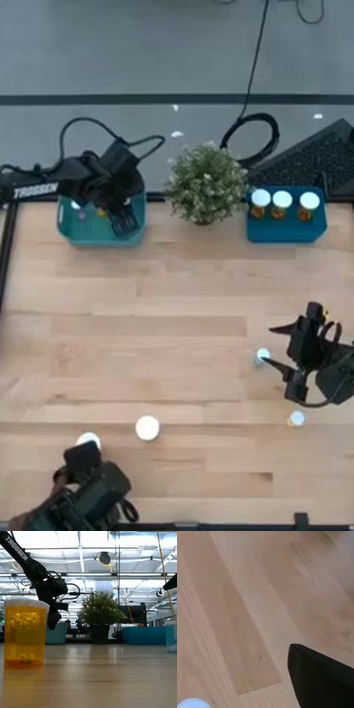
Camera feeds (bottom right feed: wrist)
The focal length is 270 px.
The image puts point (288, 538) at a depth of 0.41 meters.
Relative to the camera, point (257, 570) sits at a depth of 0.35 meters.
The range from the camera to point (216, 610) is 0.29 meters.
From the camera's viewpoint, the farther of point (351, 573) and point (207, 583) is point (351, 573).
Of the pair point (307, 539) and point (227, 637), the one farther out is point (307, 539).
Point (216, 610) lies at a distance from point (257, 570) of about 0.09 meters.
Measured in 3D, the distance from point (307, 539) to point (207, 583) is 0.19 meters.
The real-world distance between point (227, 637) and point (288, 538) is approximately 0.20 meters.
